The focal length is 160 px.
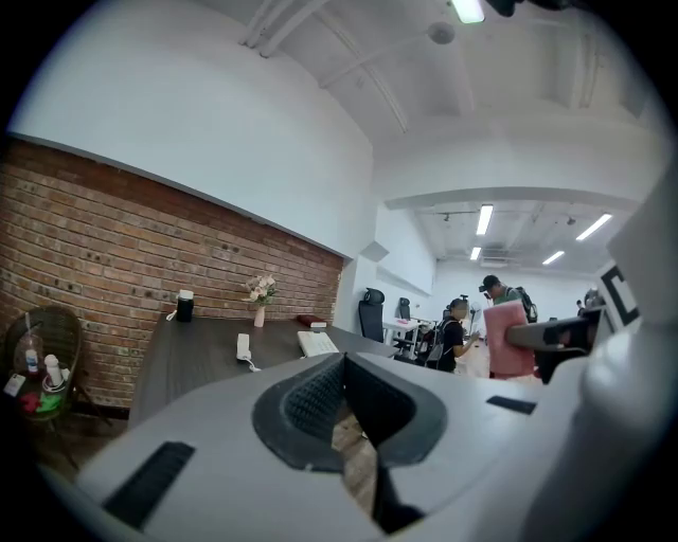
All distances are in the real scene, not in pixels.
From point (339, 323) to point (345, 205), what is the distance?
46.89 inches

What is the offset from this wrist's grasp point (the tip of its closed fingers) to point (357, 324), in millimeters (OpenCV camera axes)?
(167, 503, 1530)

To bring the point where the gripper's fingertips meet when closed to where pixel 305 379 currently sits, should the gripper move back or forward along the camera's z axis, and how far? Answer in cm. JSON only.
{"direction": "back", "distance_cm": 4.0}

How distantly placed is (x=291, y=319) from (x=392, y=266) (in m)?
1.749

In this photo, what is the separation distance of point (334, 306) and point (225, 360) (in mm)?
1265

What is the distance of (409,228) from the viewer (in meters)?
3.046

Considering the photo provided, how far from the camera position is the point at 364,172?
5.687ft

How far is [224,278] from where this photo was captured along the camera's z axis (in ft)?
2.808

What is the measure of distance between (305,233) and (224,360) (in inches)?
37.57

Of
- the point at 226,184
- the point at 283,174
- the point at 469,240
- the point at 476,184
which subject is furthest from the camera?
the point at 469,240

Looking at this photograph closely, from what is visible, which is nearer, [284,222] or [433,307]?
[284,222]

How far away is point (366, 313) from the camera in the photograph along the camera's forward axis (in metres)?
1.524

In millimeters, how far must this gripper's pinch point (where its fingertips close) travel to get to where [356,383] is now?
28

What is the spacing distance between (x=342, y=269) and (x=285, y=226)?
84.2 cm

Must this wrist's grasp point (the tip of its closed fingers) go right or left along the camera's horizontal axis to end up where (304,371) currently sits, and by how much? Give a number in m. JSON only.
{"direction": "left", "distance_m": 0.028}

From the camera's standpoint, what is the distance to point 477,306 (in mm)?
4003

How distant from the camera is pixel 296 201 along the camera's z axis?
1071mm

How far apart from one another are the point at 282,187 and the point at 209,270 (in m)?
0.709

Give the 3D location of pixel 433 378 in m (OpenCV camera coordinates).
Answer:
(0.046, 0.053, 0.064)

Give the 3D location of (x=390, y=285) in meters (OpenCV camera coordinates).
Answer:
(0.887, 0.233, 2.785)

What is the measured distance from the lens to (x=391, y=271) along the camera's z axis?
2.384m

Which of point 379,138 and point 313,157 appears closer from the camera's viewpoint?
point 313,157

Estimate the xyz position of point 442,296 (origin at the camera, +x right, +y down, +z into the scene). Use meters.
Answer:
(3.641, 0.886, 5.134)

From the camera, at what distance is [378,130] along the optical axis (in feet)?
5.282

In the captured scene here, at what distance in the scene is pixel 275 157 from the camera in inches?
35.62

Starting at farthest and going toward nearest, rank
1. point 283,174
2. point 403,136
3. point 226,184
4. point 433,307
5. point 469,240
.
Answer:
point 433,307 → point 469,240 → point 403,136 → point 283,174 → point 226,184
